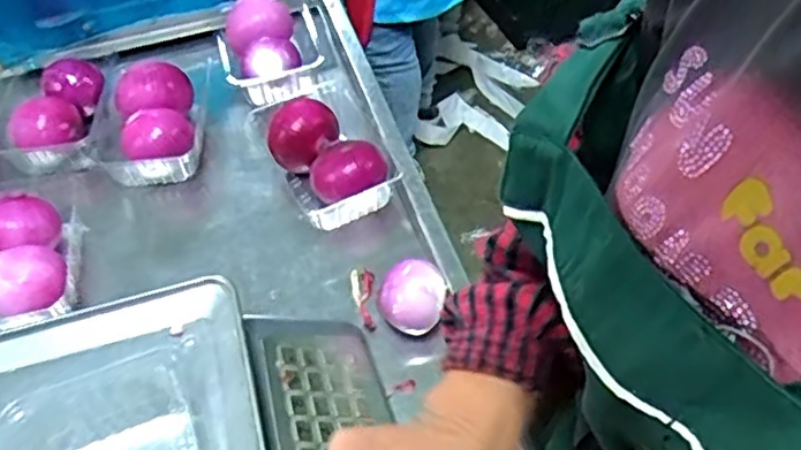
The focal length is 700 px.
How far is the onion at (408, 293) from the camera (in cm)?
61.8
